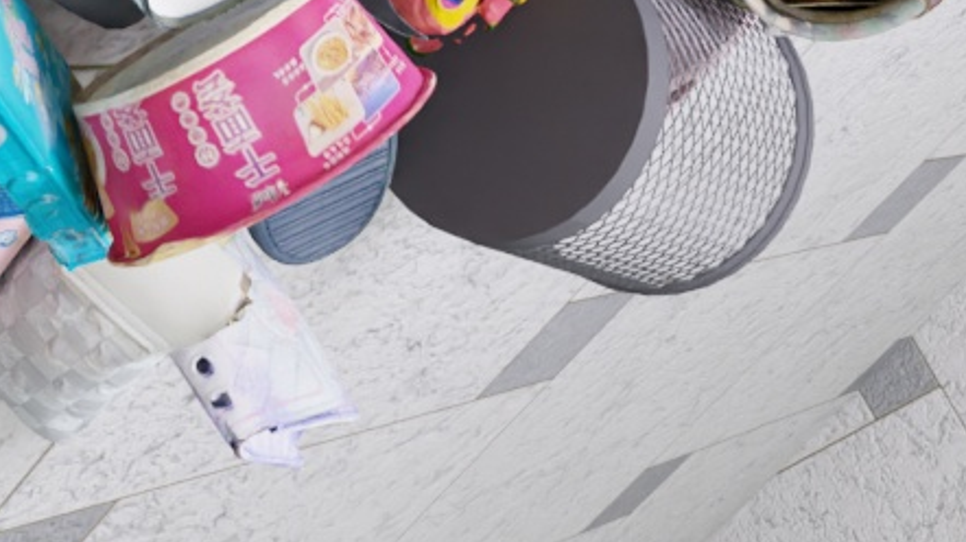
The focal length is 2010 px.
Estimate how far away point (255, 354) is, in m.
1.202
